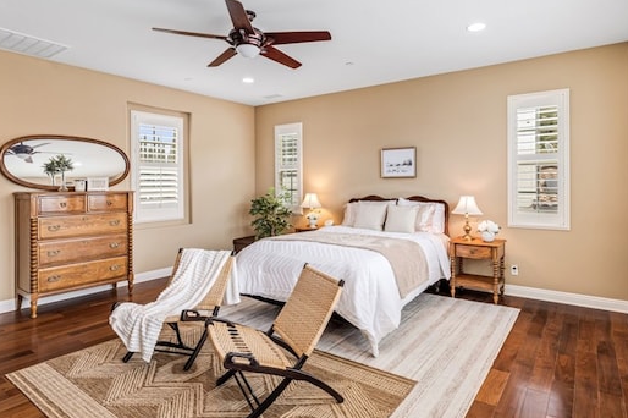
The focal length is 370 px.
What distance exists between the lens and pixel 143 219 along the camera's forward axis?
5776 millimetres

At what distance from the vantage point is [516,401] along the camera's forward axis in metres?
2.40

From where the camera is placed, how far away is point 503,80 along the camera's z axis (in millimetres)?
4508

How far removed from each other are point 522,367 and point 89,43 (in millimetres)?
5185

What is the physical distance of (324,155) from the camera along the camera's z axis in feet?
20.9

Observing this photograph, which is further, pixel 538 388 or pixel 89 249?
pixel 89 249

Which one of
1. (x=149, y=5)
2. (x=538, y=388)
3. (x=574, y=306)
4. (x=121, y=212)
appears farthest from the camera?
(x=121, y=212)

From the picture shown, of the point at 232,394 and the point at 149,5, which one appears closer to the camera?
the point at 232,394

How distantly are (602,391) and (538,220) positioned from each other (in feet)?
7.72

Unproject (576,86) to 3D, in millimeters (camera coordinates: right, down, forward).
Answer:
(3037, -1423, 4017)

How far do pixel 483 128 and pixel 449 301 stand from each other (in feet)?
7.41

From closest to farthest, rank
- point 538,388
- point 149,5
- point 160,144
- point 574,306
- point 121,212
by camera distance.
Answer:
point 538,388 < point 149,5 < point 574,306 < point 121,212 < point 160,144

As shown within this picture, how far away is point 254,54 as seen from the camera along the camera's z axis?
3164 mm

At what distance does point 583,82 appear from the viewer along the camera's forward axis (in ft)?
13.0

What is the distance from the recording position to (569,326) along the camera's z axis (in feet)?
11.6

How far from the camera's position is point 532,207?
173 inches

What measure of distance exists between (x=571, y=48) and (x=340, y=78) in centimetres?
291

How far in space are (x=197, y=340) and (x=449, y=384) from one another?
2220 mm

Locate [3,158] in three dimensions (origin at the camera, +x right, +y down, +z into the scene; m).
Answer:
(-3.46, -0.58, 4.41)

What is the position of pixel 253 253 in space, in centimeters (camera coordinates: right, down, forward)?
(-63, 47, 407)

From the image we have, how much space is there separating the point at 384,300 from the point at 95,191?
12.3 feet

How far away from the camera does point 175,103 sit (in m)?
5.99

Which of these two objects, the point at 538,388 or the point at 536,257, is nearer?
the point at 538,388
